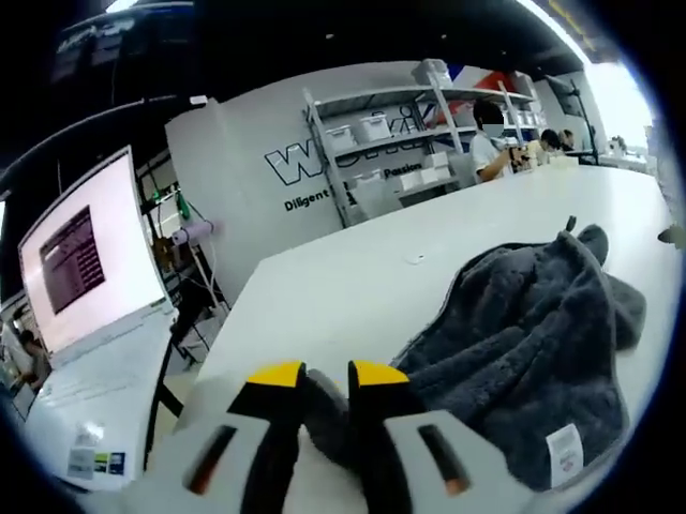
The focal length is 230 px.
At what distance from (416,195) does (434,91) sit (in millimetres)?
1352

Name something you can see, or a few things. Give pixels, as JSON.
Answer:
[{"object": "grey plush towel", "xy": [531, 353]}]

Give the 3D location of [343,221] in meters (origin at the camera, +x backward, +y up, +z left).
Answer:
(-2.597, 0.439, -0.066)

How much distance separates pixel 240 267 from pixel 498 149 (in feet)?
8.940

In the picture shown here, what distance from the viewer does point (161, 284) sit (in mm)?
205

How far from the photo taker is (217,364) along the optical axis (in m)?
0.352

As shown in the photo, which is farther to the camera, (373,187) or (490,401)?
(373,187)

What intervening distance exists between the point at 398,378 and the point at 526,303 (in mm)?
207

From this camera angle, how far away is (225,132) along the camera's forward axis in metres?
1.935

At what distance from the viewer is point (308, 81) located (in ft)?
6.810

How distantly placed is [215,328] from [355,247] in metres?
1.659

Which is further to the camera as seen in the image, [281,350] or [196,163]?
[196,163]

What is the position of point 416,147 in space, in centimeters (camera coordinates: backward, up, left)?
(-257.7, 146.4, -102.8)

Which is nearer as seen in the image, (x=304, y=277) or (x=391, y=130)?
(x=304, y=277)

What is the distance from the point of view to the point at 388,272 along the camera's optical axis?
0.493 metres

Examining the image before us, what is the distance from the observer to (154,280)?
200mm

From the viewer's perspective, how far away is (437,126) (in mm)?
2406

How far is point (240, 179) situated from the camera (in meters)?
2.163
